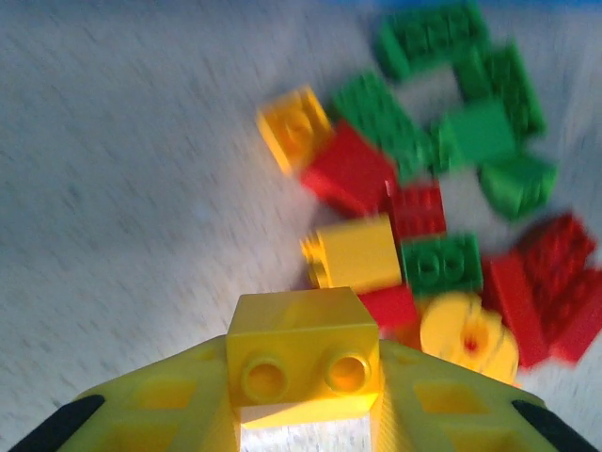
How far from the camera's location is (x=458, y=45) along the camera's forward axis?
0.217 meters

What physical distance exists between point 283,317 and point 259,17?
19.6 centimetres

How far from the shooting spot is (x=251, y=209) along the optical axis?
0.206 m

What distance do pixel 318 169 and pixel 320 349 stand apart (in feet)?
0.391

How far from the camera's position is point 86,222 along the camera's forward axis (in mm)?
188

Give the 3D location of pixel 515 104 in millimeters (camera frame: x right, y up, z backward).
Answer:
(133, 75, -225)

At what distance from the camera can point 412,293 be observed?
0.198 meters

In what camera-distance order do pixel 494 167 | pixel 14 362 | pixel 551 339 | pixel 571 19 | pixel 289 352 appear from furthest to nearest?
pixel 571 19, pixel 494 167, pixel 551 339, pixel 14 362, pixel 289 352

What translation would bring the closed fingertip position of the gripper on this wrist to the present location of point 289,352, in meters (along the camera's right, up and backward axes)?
(-0.004, 0.008, 0.017)

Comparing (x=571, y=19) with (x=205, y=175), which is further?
(x=571, y=19)

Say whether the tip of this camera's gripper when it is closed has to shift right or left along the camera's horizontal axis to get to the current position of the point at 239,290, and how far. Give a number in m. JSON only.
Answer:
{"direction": "left", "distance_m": 0.035}

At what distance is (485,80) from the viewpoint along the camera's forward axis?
22.3 centimetres

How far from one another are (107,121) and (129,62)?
0.116 feet

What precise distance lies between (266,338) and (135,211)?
145 mm

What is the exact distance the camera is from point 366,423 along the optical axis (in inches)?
8.23

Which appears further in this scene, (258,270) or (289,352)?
(258,270)

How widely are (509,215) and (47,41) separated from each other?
281 mm

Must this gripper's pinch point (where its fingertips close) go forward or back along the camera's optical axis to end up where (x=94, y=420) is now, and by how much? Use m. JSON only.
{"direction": "back", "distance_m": 0.037}

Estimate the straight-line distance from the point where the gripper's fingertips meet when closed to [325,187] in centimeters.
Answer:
11.0

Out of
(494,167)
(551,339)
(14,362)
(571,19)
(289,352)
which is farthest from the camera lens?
(571,19)

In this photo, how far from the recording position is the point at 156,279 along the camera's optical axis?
7.58 inches

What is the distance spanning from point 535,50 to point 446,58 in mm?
91

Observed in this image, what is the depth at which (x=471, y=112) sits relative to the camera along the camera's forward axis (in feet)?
0.670

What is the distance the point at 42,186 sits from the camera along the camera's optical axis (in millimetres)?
185

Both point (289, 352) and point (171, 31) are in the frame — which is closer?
point (289, 352)

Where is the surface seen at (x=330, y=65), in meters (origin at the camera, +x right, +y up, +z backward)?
(0.018, 0.097, -0.222)

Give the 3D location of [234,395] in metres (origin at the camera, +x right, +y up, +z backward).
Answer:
(-0.013, -0.034, -0.074)
